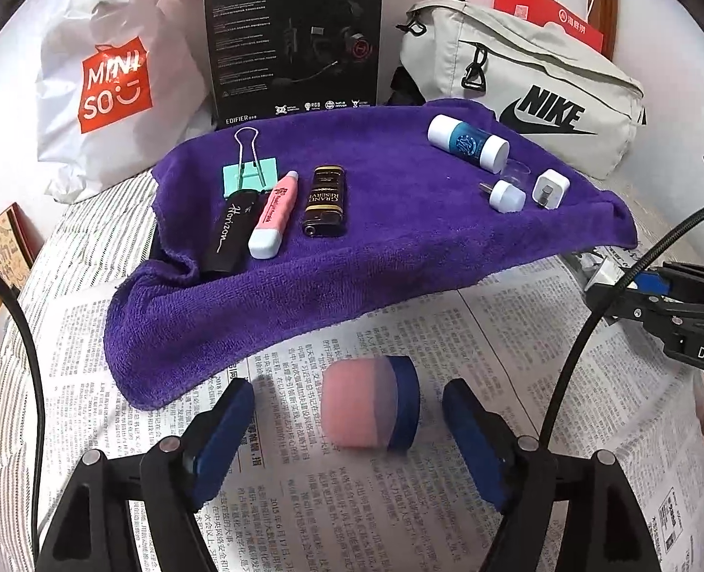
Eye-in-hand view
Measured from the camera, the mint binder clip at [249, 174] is 202 millimeters away.
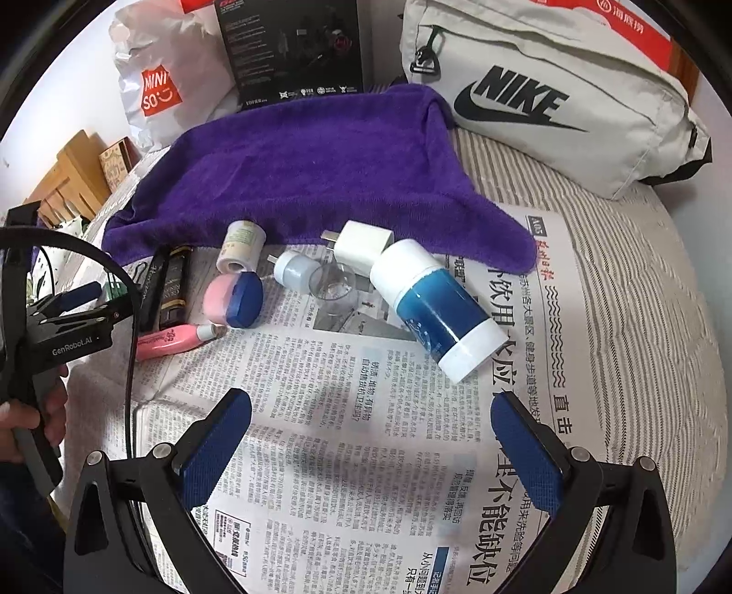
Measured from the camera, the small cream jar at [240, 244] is 165 millimeters away.
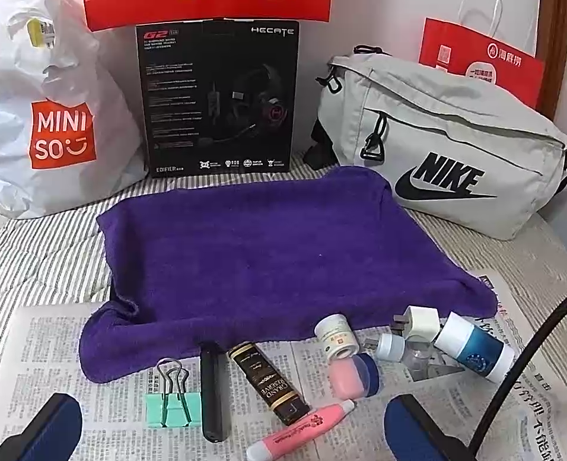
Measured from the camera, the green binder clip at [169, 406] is 228 millimeters away.
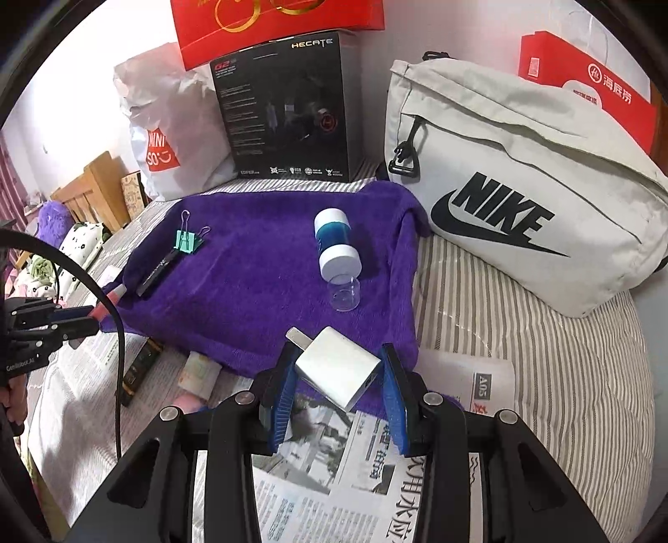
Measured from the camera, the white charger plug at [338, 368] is 100 millimeters away.
